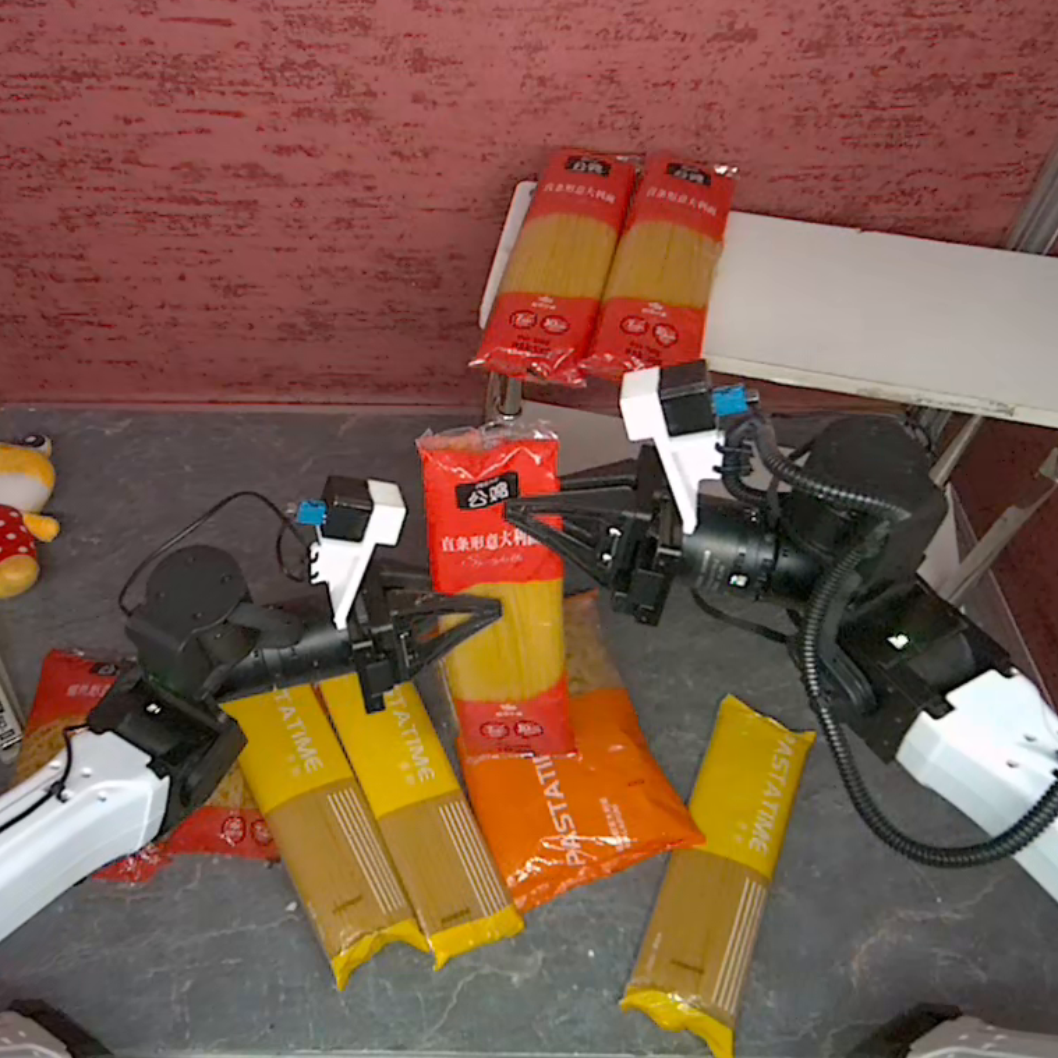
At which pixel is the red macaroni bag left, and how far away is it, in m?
(229, 824), 0.870 m
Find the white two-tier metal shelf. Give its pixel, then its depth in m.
(930, 331), 1.327 m
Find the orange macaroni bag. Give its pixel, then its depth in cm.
(605, 802), 88.3 cm
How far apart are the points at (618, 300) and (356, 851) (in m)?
0.50
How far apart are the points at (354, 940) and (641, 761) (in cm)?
30.4
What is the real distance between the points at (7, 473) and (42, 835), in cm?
63.3
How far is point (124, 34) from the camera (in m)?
0.91
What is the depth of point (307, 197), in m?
1.03
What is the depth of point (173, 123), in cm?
96.8
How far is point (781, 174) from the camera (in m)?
1.02
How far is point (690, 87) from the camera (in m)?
0.94
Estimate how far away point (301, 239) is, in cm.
107.1
